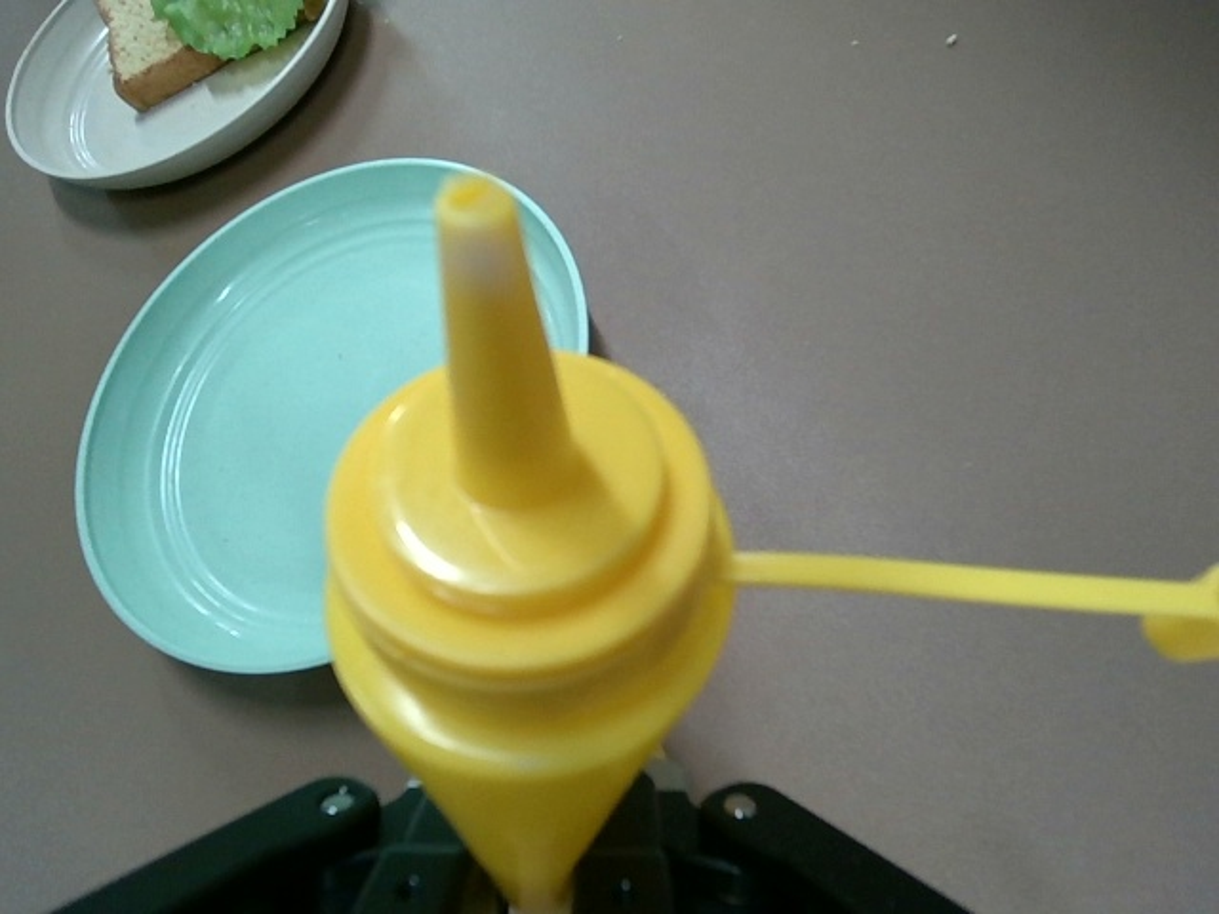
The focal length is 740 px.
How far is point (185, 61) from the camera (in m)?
0.38
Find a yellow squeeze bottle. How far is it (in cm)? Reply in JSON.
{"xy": [524, 572], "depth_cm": 6.4}
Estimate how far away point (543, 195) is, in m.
0.30
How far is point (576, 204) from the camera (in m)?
0.29
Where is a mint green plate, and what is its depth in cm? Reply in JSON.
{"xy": [246, 457], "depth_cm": 27.7}
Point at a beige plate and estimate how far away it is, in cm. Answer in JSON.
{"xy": [117, 143], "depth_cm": 38.5}
